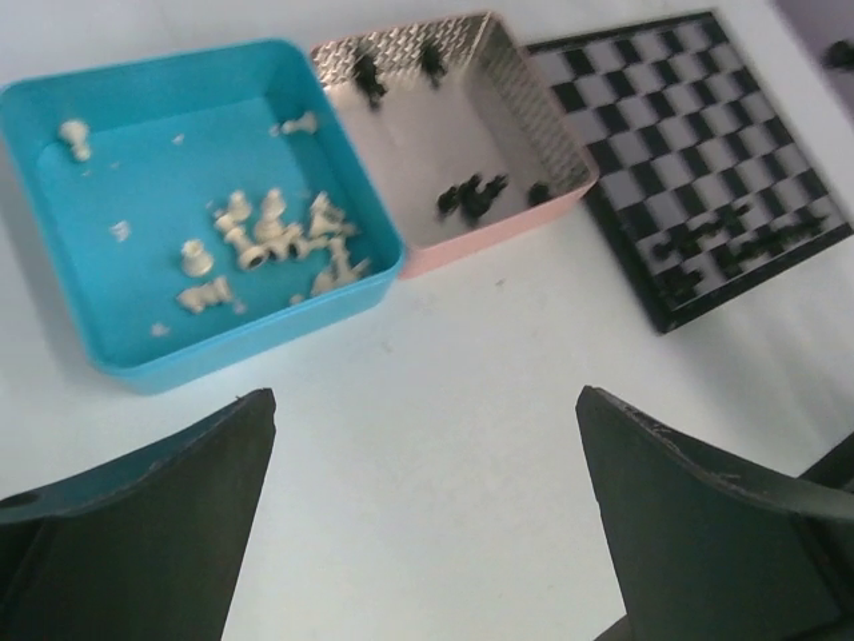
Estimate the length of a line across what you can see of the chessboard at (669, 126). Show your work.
Real size ~ 27.9 cm
Opposite edges: (616, 30), (757, 284)
Apparent size = sqrt((757 - 616)**2 + (284 - 30)**2) = 291 px
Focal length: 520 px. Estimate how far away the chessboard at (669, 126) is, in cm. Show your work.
Distance from the camera = focal length * real size / apparent size = 520 * 27.9 / 291 = 49.9 cm
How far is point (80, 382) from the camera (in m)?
0.305
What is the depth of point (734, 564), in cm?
7.2
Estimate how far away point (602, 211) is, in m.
0.438
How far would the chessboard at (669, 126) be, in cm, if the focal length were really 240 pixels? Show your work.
Distance from the camera = focal length * real size / apparent size = 240 * 27.9 / 291 = 23.0 cm
